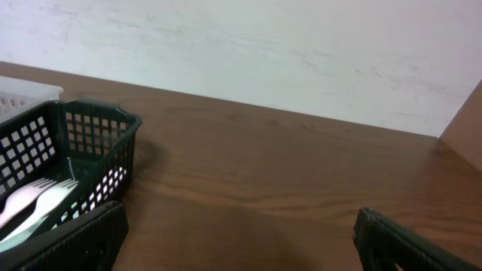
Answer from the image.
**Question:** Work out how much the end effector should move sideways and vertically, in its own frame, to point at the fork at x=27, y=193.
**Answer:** left by 24 centimeters, then down by 10 centimeters

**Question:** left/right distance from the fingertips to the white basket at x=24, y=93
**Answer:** left by 29 centimeters

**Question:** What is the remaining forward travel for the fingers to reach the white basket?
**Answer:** 25 centimeters

